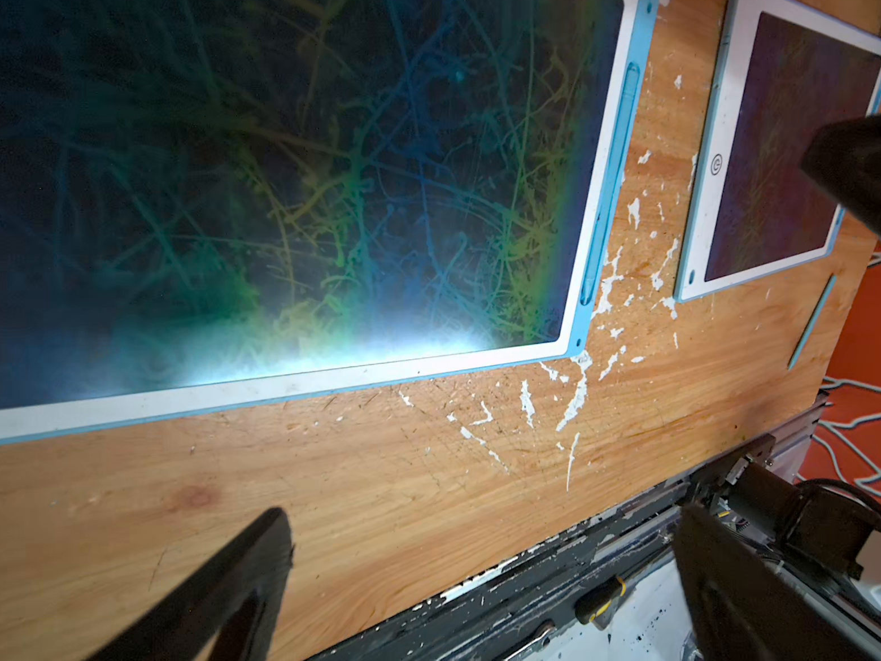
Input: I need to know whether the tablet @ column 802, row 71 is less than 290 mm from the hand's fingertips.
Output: nope
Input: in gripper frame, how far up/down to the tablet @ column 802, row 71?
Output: up 112 mm
